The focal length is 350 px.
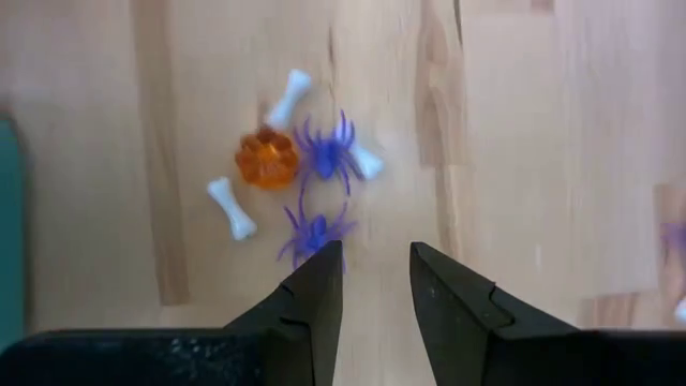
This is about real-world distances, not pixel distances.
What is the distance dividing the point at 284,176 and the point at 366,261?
0.048 meters

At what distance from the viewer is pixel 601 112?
0.506 feet

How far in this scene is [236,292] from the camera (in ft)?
0.453

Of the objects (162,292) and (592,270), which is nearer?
(162,292)

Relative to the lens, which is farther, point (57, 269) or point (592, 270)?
point (592, 270)

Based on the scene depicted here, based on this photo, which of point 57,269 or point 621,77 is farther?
point 621,77

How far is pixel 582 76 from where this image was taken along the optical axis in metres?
0.153

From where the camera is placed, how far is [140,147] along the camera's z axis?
133 millimetres

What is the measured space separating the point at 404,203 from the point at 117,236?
0.114 m

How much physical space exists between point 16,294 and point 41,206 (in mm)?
32

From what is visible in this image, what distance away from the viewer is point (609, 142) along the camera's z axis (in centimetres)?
15.5

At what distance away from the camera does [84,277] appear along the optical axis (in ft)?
0.433

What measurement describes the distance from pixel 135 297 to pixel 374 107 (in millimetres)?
121

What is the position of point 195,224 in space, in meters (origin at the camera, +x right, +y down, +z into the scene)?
(-0.059, 0.011, 0.136)

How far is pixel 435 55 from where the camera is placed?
146mm

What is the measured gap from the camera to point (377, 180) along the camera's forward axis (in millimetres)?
144

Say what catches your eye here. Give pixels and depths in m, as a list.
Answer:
- purple spider (313, 233): 0.141 m

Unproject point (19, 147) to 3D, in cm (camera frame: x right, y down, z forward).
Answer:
(-12.0, -1.8, 12.6)
